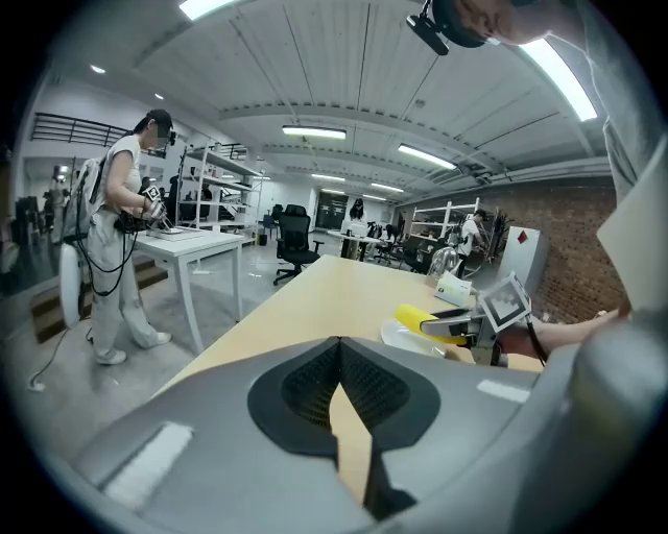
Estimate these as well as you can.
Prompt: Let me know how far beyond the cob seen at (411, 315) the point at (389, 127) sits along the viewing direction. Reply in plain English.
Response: The depth of the point at (389, 127) exceeds that of the cob seen at (411, 315) by 1.68 meters.

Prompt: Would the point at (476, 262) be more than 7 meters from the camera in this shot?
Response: No

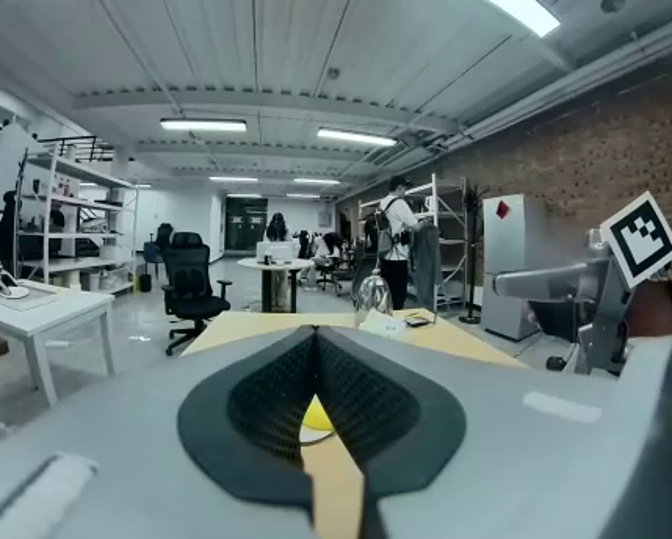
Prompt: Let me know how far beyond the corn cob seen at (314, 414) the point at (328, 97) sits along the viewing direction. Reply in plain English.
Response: The depth of the point at (328, 97) exceeds that of the corn cob seen at (314, 414) by 1.97 meters.

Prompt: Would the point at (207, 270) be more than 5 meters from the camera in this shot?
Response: No

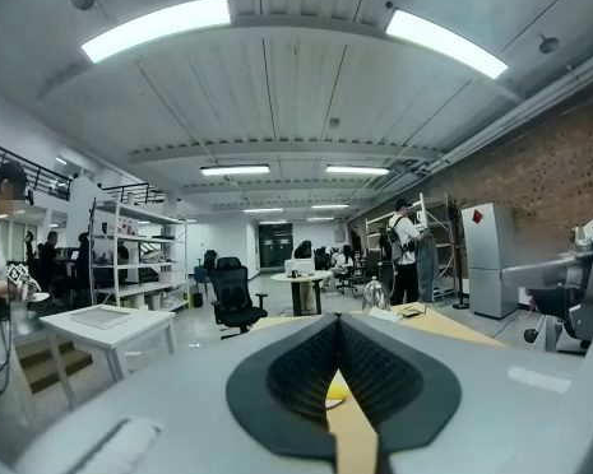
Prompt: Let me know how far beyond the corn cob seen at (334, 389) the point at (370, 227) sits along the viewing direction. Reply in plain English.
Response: The depth of the point at (370, 227) exceeds that of the corn cob seen at (334, 389) by 4.57 meters.

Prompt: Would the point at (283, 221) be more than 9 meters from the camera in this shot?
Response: No

